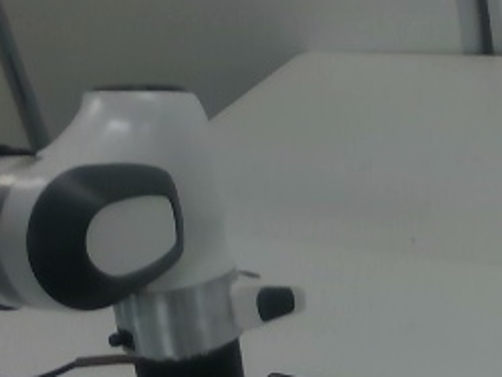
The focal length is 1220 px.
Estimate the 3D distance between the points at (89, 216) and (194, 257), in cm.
10.5
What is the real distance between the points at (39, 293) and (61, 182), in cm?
6.6
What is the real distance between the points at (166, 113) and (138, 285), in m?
0.110
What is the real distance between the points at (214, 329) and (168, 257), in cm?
7.3
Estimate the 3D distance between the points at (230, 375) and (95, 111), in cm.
20.2
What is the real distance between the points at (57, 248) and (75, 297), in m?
0.034
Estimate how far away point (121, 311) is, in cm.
81.5
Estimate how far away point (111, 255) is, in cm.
72.3
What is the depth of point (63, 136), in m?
0.750
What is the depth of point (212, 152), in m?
0.807
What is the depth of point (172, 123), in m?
0.773
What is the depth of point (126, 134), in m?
0.754
